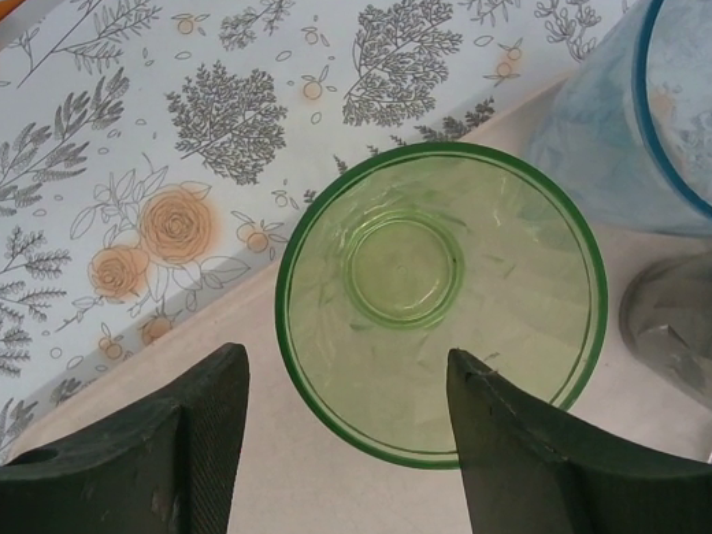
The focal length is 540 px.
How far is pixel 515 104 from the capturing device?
0.271 meters

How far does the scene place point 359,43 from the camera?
272 mm

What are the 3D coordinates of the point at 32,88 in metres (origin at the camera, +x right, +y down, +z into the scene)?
(-0.168, -0.093, 0.276)

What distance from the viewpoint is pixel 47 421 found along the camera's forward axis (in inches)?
10.73

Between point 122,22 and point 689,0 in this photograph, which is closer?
point 689,0

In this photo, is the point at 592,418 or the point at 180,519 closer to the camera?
the point at 180,519

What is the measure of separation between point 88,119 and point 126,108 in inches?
0.83

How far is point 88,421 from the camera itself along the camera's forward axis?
0.907 ft

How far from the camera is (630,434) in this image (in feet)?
0.905

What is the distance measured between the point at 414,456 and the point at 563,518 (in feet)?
0.241

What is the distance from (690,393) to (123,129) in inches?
11.47

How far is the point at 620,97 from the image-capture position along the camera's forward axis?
0.142 meters

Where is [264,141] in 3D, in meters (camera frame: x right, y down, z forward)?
(-0.047, -0.064, 0.275)

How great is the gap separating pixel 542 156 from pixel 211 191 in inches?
6.32

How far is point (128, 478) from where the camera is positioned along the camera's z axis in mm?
68

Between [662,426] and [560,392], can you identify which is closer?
[560,392]

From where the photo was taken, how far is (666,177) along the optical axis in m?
0.134
